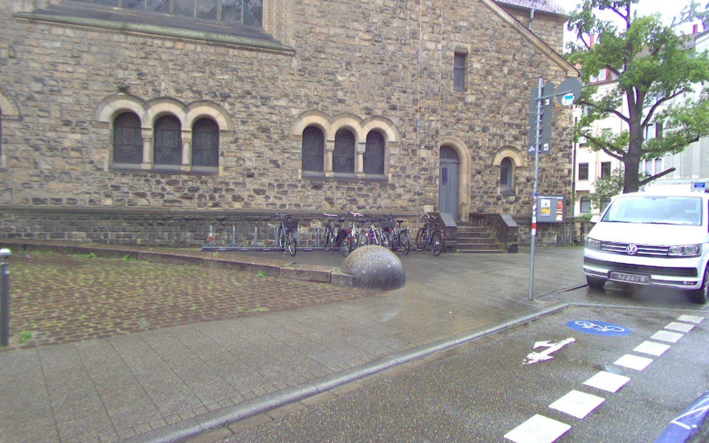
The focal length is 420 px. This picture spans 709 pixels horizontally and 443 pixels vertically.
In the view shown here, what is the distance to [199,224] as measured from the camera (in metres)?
11.8

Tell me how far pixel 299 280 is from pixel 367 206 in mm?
5984

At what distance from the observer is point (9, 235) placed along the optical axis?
10547mm

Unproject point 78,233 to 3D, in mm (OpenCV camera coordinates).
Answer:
(-7324, 298, 11014)

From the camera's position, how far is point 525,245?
1637cm

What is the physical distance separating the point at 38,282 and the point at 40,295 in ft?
2.31

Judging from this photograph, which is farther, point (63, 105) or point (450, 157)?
point (450, 157)

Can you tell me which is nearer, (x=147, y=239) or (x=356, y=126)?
(x=147, y=239)

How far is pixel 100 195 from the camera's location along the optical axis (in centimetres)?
1123

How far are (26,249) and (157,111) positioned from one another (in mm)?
4760

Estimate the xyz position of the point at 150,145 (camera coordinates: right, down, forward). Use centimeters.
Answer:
(-580, -207, 1179)

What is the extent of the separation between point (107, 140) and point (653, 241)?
1272 cm

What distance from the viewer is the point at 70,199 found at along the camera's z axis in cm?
1104

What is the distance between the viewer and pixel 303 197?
42.1ft

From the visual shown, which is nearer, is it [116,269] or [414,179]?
[116,269]

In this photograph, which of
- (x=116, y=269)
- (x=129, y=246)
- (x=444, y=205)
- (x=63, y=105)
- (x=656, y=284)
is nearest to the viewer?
(x=656, y=284)

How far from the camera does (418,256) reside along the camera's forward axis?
38.4 ft

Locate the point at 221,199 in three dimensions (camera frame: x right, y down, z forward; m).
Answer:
(-3.88, -0.60, 12.15)

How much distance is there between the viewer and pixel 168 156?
12.0 m

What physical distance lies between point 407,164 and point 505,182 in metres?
6.28

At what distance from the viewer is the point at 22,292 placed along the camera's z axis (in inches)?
228

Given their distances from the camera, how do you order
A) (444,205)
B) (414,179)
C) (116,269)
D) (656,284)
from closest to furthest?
(656,284)
(116,269)
(414,179)
(444,205)

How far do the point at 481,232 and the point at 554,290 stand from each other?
6.48m
